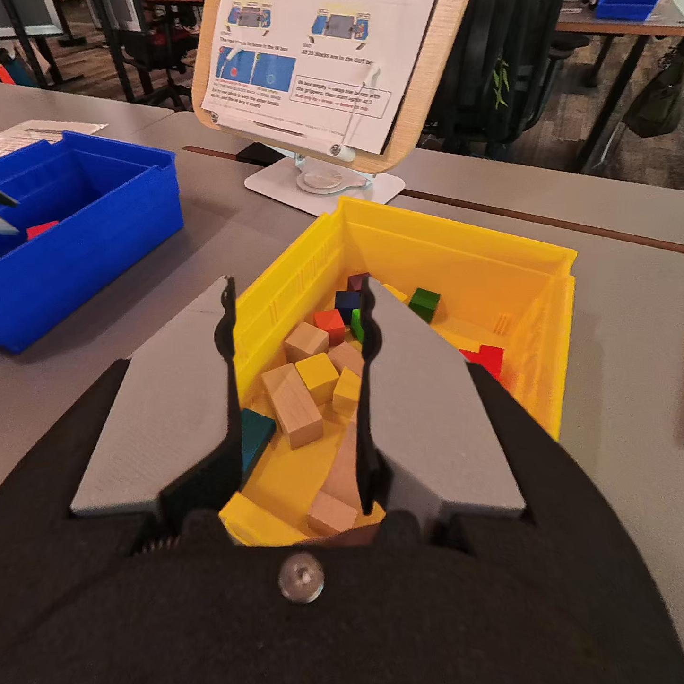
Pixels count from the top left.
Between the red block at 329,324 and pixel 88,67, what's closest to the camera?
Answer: red block at 329,324
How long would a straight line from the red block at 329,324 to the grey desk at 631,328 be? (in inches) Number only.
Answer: 11.9
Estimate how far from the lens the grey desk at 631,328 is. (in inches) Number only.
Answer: 16.4
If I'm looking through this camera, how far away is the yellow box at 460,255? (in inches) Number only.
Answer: 14.4
